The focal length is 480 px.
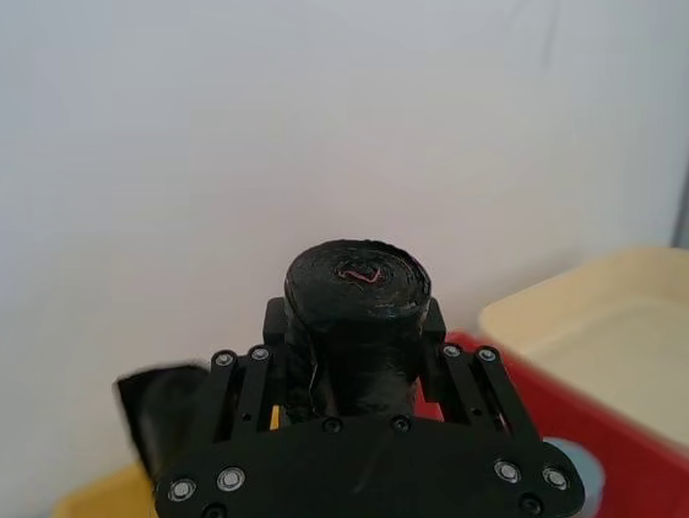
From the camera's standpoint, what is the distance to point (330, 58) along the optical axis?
1.248ft

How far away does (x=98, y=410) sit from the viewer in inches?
13.49

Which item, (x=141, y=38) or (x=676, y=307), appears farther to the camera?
(x=676, y=307)

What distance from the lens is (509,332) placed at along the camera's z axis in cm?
52.8

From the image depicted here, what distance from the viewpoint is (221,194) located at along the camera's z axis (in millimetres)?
360

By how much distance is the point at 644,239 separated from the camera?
2.467 ft

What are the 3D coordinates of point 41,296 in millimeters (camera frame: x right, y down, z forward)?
(-193, 24, 304)

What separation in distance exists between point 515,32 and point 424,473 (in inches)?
19.42

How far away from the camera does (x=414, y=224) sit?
482 millimetres

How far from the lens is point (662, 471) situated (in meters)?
0.328

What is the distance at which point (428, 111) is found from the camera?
0.452 metres

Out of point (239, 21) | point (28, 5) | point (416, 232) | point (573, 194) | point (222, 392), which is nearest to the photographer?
point (222, 392)

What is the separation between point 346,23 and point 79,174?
0.227 meters

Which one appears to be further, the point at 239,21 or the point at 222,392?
the point at 239,21

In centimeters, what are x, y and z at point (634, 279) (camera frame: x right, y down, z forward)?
(41.7, 2.9, 68.8)

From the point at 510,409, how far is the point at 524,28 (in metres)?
0.465

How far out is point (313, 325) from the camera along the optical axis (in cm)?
14.3

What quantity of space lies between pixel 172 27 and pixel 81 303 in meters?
0.190

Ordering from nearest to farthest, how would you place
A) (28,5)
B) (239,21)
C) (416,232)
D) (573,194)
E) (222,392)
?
(222,392), (28,5), (239,21), (416,232), (573,194)

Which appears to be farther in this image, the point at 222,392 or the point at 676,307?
the point at 676,307

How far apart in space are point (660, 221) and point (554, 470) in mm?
808

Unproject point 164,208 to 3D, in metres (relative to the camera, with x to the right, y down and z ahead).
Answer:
(-0.125, -0.035, 0.337)

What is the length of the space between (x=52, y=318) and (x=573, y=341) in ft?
1.798
